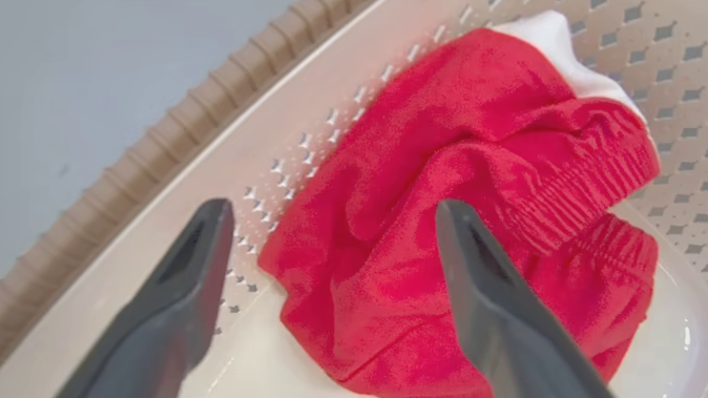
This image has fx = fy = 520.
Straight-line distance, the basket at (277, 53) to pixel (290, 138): 41 mm.
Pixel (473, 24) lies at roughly 179 mm from the camera.
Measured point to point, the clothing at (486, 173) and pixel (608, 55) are 79 mm apart.
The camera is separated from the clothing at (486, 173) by 155 mm.
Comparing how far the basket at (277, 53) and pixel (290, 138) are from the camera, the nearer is the basket at (277, 53).
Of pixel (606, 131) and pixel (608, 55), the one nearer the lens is pixel (606, 131).
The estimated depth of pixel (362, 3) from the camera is 132 mm.
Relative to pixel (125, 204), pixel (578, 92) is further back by 48 mm.
